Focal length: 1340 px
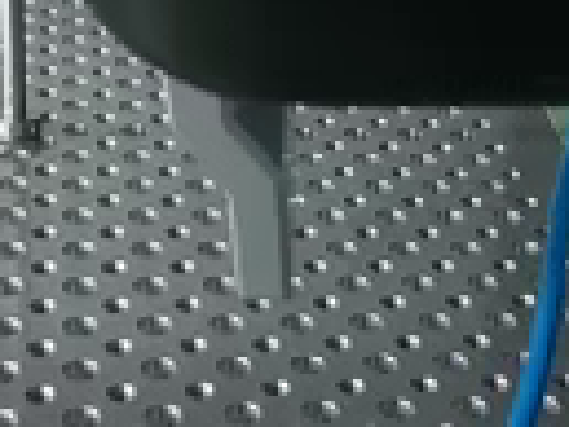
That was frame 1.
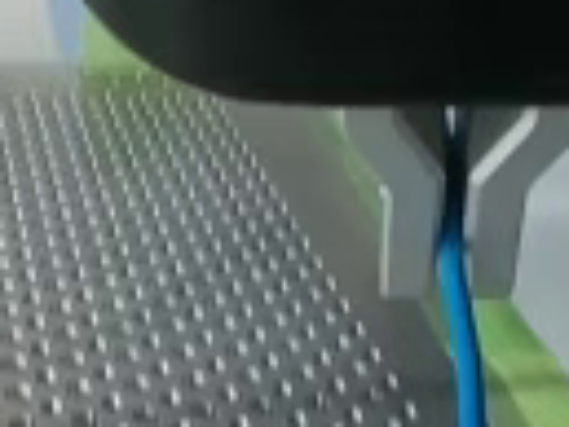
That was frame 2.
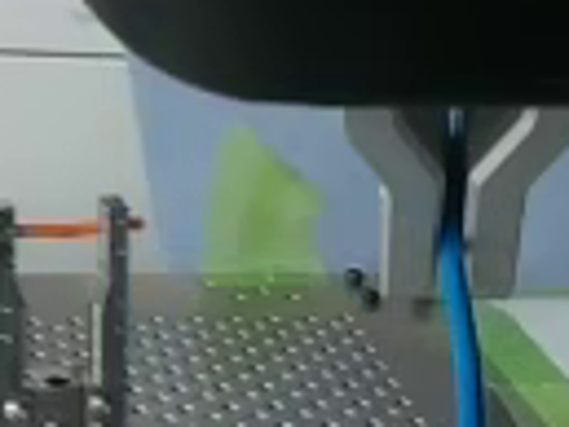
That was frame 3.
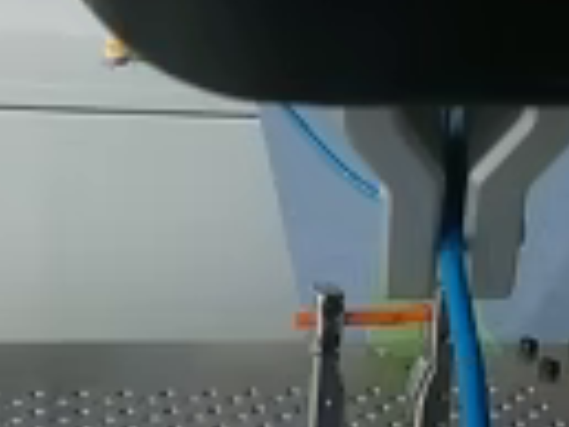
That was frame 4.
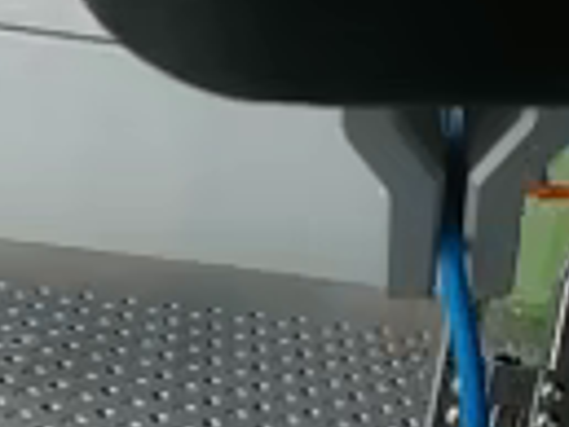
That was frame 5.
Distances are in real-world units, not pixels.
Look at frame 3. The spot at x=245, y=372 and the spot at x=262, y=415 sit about 4.5 centimeters from each other.
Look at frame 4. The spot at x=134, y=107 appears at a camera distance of 110.9 centimeters.
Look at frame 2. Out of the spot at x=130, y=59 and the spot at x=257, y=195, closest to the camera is the spot at x=257, y=195.
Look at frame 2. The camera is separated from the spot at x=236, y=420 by 45.2 centimeters.
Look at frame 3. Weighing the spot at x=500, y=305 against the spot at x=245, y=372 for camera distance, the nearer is the spot at x=245, y=372.
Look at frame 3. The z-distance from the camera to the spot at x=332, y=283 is 74.7 centimeters.
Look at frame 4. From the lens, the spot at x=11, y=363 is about 65.4 centimeters away.
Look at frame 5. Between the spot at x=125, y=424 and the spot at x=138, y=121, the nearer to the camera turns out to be the spot at x=125, y=424.
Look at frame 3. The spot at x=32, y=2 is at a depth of 125.5 centimeters.
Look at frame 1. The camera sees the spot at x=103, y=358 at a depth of 35.2 centimeters.
